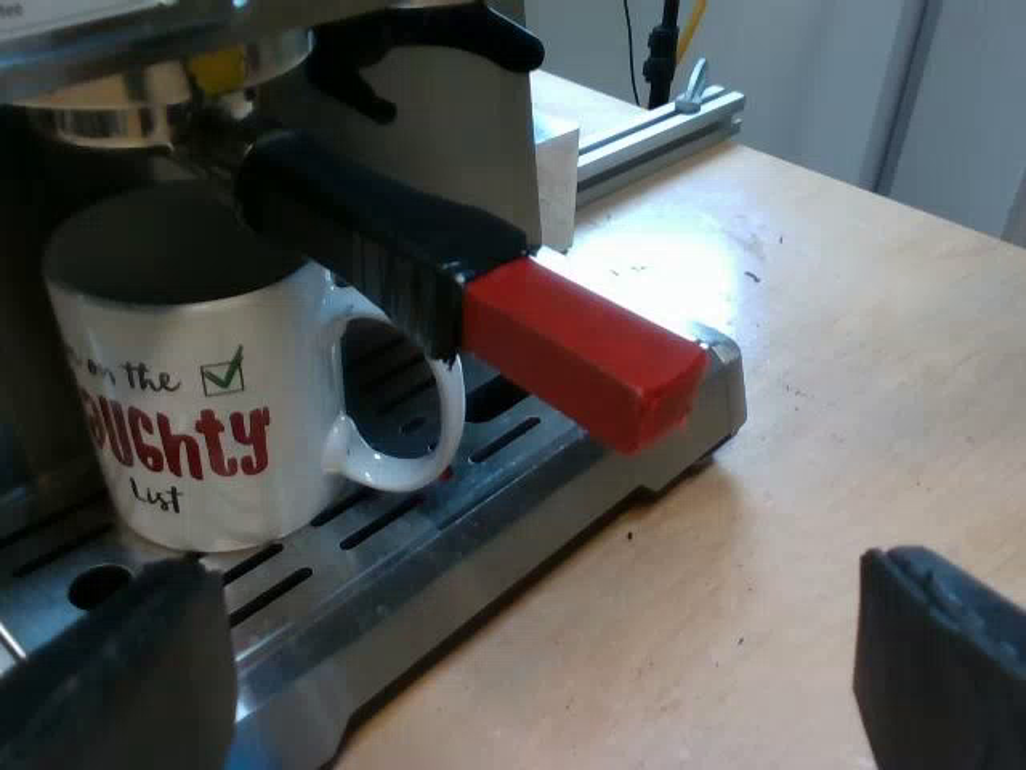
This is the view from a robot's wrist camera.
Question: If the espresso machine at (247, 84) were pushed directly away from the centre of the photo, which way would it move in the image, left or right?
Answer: left

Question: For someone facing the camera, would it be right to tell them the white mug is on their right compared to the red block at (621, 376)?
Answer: yes

